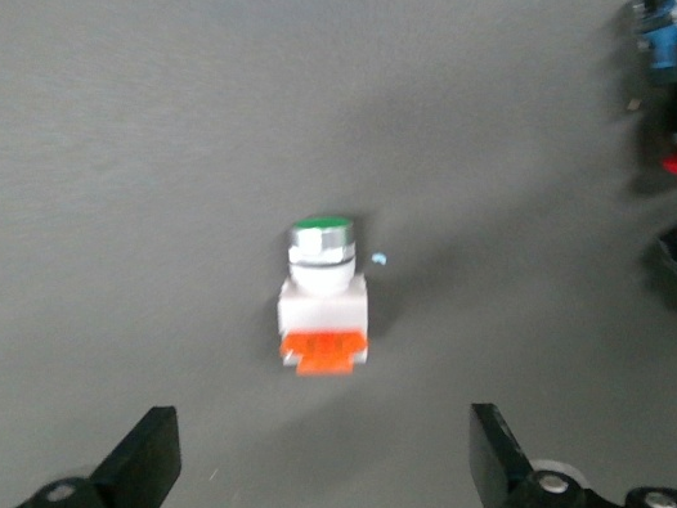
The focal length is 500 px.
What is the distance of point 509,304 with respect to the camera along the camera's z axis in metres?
0.240

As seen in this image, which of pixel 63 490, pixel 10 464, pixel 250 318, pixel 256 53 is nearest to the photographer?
pixel 63 490

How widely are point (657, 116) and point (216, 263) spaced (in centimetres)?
20.9

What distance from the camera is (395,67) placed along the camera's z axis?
208 mm

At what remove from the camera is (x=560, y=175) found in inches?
8.75

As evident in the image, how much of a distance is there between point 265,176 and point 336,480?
0.544ft

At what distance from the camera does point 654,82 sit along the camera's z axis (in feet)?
0.637

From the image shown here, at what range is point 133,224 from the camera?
0.226 metres

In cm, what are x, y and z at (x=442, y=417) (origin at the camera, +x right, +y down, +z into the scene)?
(5.4, 8.5, 25.8)

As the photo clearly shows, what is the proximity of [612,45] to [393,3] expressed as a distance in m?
0.095

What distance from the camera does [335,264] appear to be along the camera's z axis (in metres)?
0.207

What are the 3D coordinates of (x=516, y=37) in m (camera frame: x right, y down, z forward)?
(0.075, -0.091, 0.205)

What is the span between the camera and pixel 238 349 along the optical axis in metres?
0.245

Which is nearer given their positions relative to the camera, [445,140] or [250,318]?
[445,140]

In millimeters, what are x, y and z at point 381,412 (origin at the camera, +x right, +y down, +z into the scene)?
(22, 82, 257)

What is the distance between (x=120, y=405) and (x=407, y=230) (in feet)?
0.549

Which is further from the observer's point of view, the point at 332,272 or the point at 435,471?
the point at 435,471

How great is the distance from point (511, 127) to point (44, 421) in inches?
10.50

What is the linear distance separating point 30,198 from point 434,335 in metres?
0.195

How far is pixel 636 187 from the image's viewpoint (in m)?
0.224

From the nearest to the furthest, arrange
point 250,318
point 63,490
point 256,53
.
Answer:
point 63,490, point 256,53, point 250,318

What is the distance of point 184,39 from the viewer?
0.670 feet
